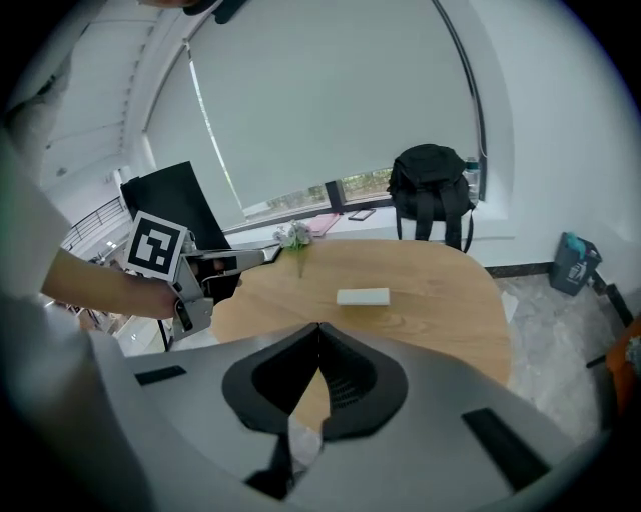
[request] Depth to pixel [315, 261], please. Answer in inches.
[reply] 19.3
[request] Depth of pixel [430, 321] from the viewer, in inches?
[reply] 8.5
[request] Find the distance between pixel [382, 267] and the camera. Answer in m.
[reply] 0.373
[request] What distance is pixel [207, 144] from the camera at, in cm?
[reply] 96.5
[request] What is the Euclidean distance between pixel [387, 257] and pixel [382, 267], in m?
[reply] 0.044
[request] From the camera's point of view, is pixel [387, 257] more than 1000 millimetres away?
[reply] no
